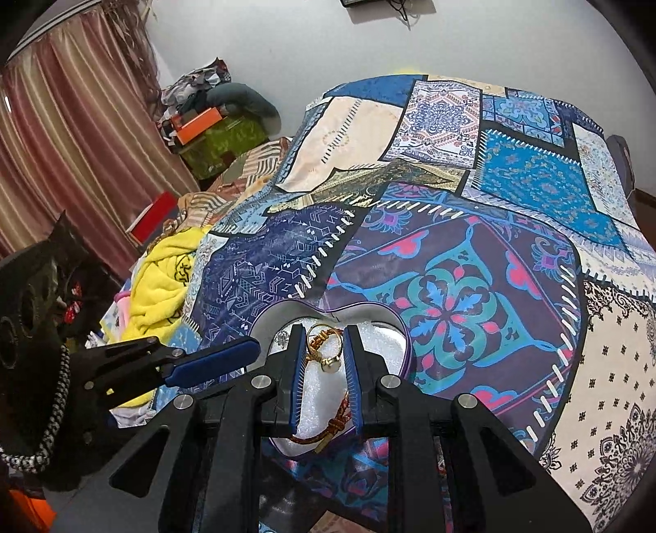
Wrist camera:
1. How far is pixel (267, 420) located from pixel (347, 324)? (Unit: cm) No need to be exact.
Around 9 centimeters, point to point.
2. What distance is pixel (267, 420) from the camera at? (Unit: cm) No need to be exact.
I'd estimate 6 centimeters.
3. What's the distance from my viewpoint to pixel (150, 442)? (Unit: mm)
Close to 46 millimeters.
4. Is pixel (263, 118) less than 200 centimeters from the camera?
Yes
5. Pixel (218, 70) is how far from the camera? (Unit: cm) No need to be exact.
Its depth is about 115 centimeters.
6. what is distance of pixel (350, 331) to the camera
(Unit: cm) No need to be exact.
It's about 11 centimeters away.
